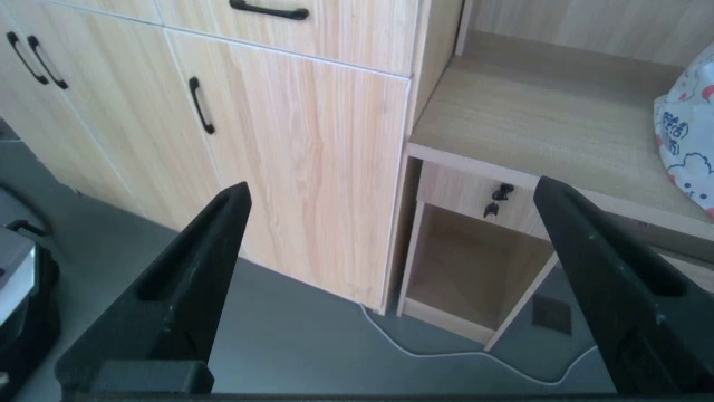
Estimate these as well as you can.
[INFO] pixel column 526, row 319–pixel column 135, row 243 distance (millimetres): 1276
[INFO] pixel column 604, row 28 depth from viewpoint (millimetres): 689
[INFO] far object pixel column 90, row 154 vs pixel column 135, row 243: pixel column 135, row 243
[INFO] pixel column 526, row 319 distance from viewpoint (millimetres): 1023
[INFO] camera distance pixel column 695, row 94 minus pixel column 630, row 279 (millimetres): 427
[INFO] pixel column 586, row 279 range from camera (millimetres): 100
